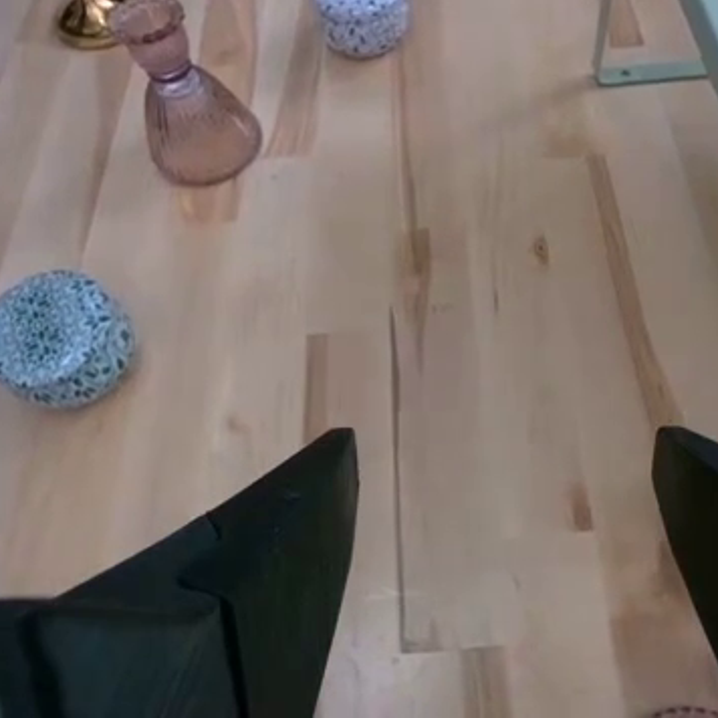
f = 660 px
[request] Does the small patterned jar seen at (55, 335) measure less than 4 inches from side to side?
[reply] Yes.
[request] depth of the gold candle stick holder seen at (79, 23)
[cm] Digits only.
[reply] 46.6
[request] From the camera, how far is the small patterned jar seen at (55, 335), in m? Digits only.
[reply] 0.299
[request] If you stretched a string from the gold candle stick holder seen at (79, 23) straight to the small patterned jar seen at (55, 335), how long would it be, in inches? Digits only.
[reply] 11.7
